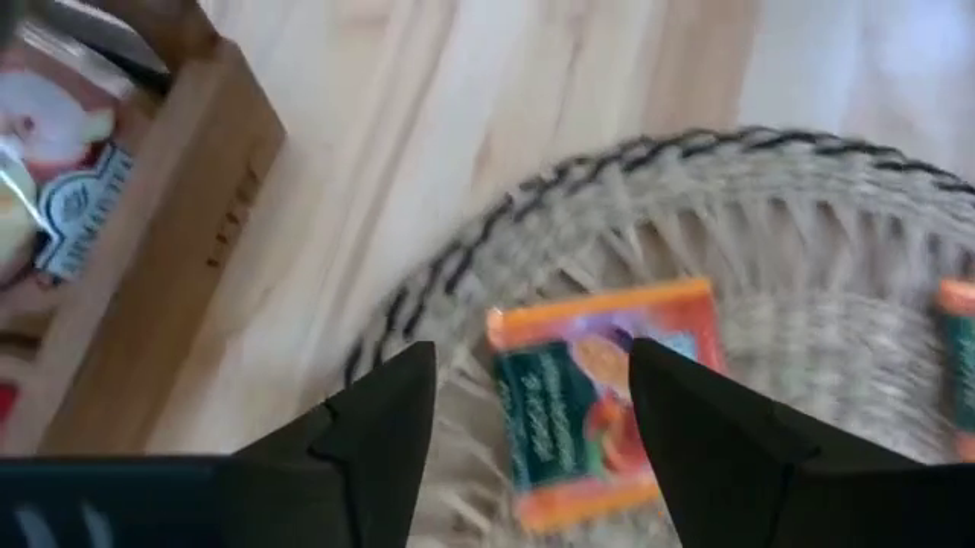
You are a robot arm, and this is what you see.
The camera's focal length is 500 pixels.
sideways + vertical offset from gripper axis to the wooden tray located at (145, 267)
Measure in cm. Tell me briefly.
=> Just 9.2cm to the left and 1.8cm up.
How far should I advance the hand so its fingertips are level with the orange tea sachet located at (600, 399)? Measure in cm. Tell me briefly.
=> 3.4cm ahead.
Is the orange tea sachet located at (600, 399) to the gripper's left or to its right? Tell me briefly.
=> Right, judging by the image.
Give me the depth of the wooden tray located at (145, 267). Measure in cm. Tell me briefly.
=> Close to 11.7cm.
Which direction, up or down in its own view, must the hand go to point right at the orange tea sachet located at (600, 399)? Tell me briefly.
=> Down, toward the orange tea sachet located at (600, 399).
